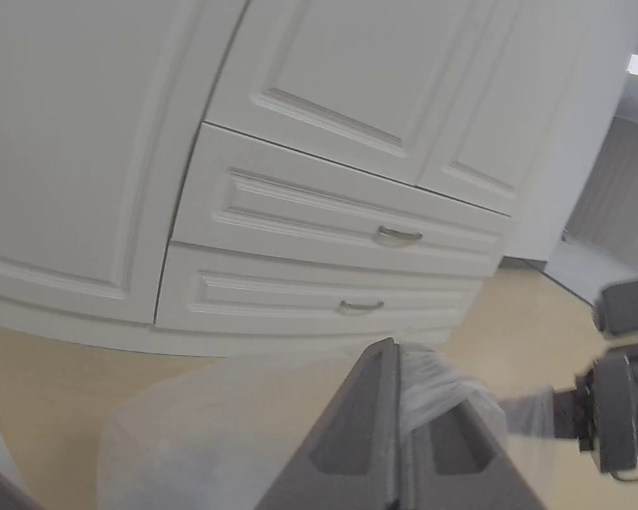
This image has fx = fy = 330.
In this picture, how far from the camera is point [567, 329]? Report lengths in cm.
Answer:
132.5
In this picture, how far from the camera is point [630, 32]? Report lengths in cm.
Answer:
119.6
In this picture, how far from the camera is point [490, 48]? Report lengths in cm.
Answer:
49.0
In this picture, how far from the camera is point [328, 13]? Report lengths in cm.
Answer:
38.8
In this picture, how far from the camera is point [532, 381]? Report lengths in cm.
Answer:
90.8
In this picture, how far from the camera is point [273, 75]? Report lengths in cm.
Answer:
41.8
